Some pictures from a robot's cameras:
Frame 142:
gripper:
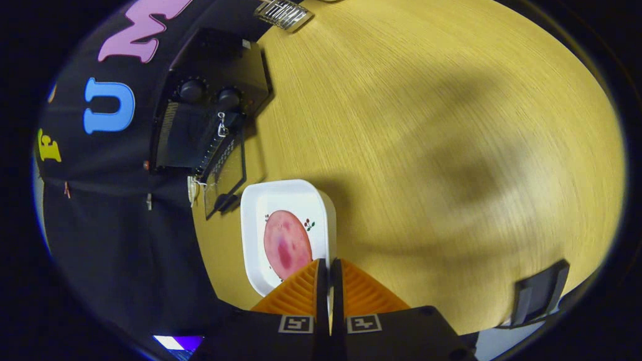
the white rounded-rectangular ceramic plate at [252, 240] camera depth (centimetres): 23
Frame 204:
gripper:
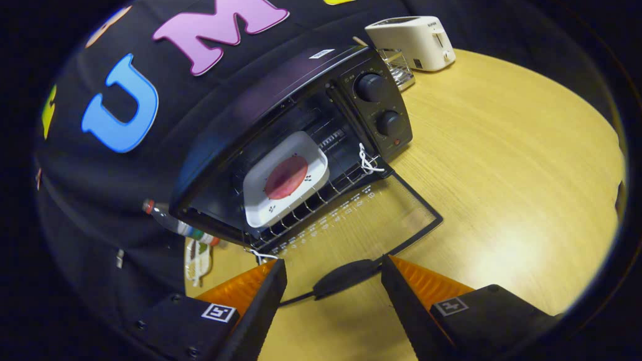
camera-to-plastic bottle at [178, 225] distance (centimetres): 33
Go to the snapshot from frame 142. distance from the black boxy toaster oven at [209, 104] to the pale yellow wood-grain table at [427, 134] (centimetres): 33
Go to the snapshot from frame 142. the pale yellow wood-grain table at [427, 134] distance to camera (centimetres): 18
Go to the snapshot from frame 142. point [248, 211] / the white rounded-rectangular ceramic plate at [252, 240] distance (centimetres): 4
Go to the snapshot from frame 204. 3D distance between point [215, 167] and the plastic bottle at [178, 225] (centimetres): 26
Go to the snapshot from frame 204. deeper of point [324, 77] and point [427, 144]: point [427, 144]
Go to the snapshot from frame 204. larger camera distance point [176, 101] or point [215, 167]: point [176, 101]
